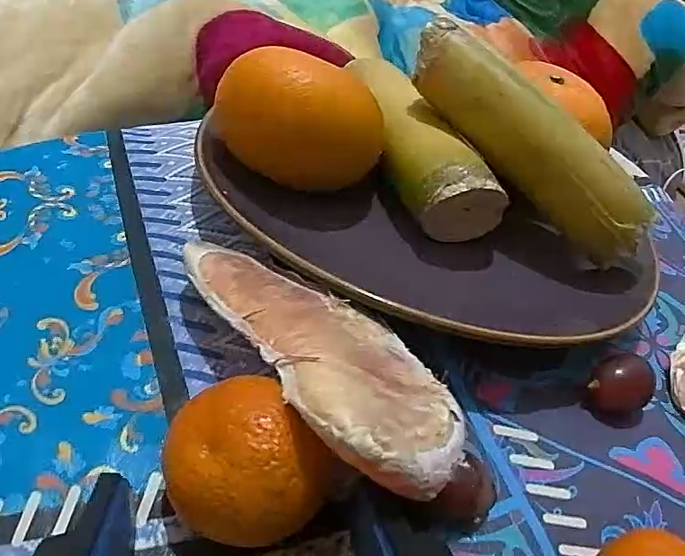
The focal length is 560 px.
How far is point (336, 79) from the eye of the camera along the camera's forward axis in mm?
188

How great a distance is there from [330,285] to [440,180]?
0.063 metres

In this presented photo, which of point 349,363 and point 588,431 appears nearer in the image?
point 349,363

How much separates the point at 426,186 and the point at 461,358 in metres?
0.060

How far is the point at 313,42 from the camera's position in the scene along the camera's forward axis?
40.8cm

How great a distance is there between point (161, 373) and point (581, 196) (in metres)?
0.153

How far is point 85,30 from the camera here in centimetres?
39.0

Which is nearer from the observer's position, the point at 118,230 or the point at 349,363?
the point at 349,363

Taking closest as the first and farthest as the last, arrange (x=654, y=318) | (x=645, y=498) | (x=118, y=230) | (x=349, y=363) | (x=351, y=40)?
(x=349, y=363) < (x=645, y=498) < (x=118, y=230) < (x=654, y=318) < (x=351, y=40)

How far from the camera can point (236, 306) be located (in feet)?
0.453

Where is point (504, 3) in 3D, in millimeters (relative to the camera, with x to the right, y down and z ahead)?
(238, -384, 684)

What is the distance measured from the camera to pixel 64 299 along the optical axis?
0.509 ft

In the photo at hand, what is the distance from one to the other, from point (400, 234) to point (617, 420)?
0.333ft

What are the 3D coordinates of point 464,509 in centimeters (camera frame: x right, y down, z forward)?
(3.1, 5.4, 12.3)

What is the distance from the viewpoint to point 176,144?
0.751ft

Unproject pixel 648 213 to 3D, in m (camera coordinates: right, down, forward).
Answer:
(0.115, -0.027, 0.184)

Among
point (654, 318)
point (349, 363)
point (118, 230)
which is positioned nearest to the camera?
point (349, 363)

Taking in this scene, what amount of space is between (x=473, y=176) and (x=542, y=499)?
0.105 metres

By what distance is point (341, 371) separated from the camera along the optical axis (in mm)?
117

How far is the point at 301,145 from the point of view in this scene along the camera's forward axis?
0.181 meters

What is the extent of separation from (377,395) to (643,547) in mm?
75

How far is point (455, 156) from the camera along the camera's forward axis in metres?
0.191

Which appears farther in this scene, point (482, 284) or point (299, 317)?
point (482, 284)
